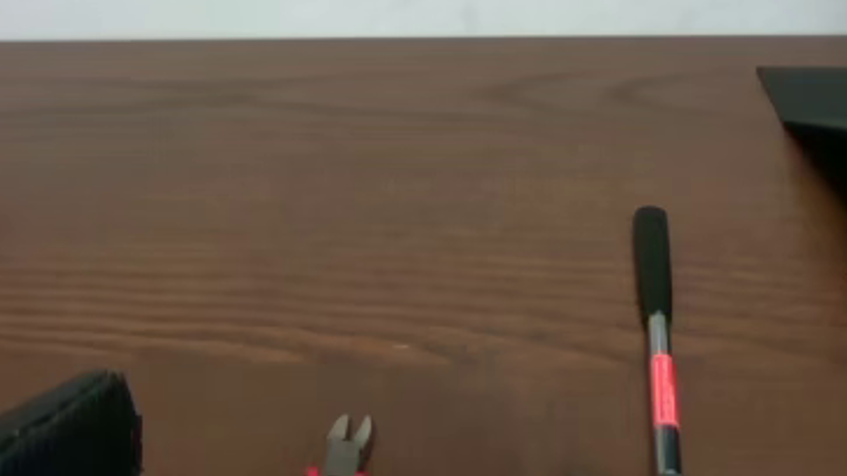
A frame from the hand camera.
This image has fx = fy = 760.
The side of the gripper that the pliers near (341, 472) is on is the left.
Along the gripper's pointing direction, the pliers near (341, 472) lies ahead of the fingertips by 4.7 in.
